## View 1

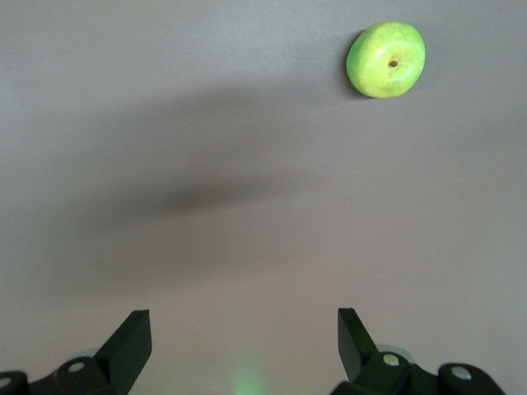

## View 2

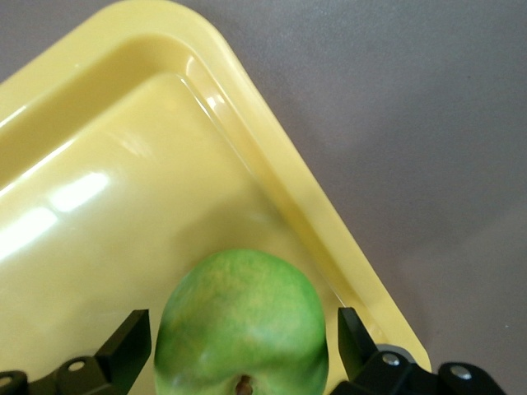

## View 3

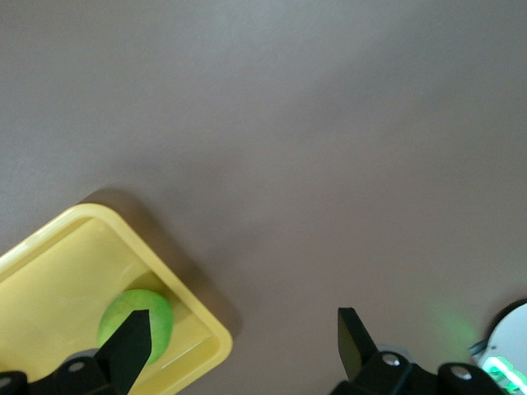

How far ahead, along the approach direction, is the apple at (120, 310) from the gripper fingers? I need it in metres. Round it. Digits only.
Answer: 0.16
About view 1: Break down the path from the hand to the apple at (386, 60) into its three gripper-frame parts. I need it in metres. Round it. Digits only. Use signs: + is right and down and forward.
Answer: [+0.14, -0.19, +0.19]
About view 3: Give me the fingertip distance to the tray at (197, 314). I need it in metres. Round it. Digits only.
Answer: 0.24
